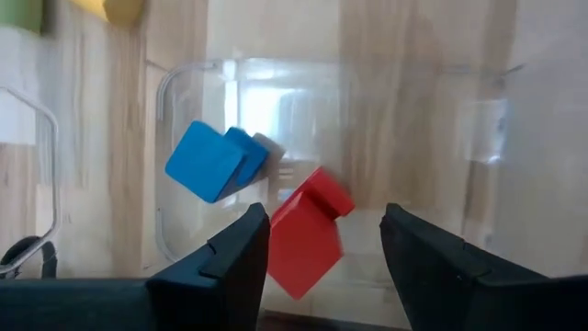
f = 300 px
Prompt: Break down the path from the hand to the red block at (308, 233) into its three gripper-frame parts.
A: left 0.5 centimetres / up 2.8 centimetres / forward 3.5 centimetres
B: left 0.5 centimetres / down 2.8 centimetres / forward 3.5 centimetres
Response: B

Prompt: Break down the path from the hand to the blue block at (216, 165) into its three gripper-frame parts.
A: left 4.8 centimetres / up 1.0 centimetres / forward 3.4 centimetres
B: right 4.8 centimetres / up 1.0 centimetres / forward 3.4 centimetres
Response: A

